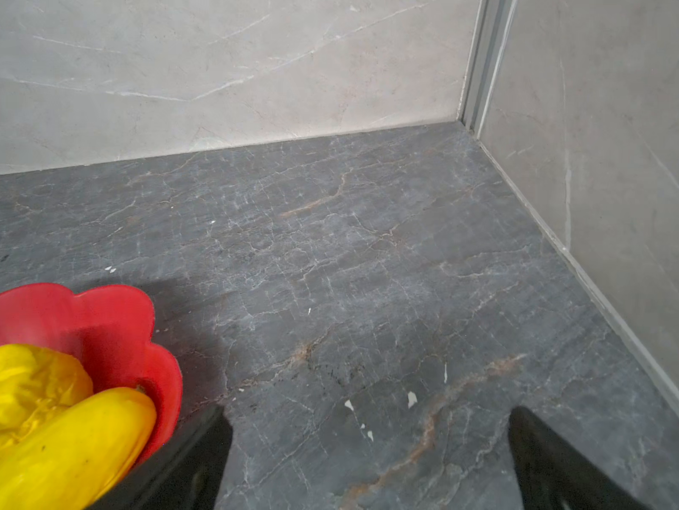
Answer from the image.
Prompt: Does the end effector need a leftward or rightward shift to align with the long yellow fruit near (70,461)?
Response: Left.

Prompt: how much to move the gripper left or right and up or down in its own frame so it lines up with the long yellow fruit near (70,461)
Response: 6.5 in to the left / 3.1 in down.

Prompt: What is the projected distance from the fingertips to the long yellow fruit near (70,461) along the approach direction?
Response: 1.2 in.

